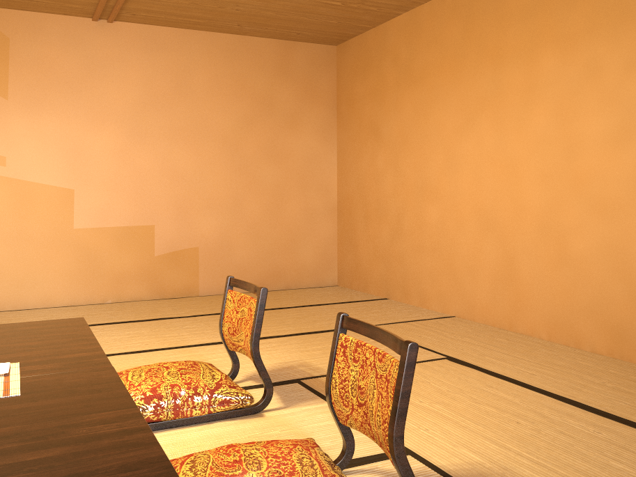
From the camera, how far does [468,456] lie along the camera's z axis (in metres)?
2.21

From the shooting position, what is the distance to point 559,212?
12.7 ft

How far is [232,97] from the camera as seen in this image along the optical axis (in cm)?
594

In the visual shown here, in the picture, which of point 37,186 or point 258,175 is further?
point 258,175

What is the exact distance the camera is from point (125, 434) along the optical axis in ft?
4.87

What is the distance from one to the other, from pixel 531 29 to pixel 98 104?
3591 mm

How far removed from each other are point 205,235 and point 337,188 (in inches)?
58.8

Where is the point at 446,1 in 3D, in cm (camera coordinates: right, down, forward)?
(99, -183, 478)

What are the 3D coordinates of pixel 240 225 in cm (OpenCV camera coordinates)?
(-76, -12, 605)

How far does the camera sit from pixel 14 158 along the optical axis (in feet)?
16.8

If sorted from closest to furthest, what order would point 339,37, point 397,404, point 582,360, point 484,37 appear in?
point 397,404
point 582,360
point 484,37
point 339,37

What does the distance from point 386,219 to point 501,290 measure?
156cm

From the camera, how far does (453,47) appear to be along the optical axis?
15.5 ft

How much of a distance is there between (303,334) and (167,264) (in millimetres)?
2066

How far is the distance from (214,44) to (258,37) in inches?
18.0

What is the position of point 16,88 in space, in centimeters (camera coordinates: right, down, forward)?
(-251, -125, 511)

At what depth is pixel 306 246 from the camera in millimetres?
6373

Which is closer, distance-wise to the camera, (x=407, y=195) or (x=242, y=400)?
(x=242, y=400)

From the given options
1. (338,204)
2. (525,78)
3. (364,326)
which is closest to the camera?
(364,326)

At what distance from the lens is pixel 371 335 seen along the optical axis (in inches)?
73.7

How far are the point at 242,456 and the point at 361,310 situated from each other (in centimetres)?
335

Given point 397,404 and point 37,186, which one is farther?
point 37,186

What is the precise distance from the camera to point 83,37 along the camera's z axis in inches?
209
